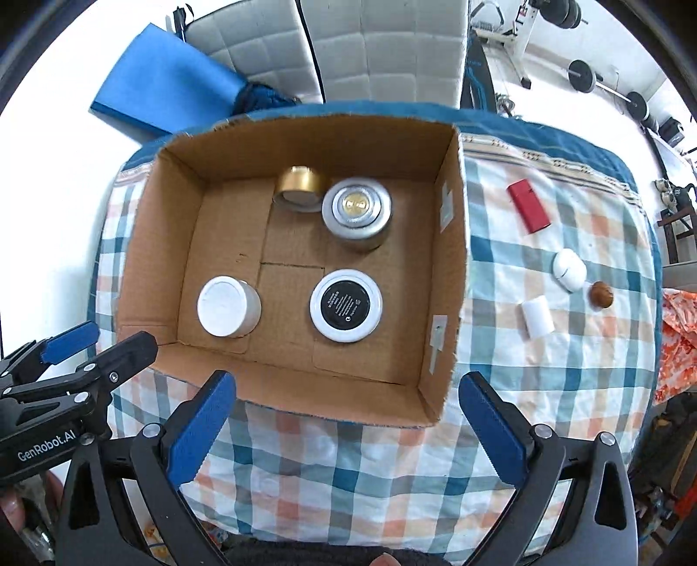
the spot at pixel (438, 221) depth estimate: 26.5 centimetres
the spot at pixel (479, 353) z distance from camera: 26.9 centimetres
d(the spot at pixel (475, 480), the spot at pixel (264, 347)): 31.2 centimetres
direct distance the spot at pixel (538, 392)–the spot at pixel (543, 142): 34.5 centimetres
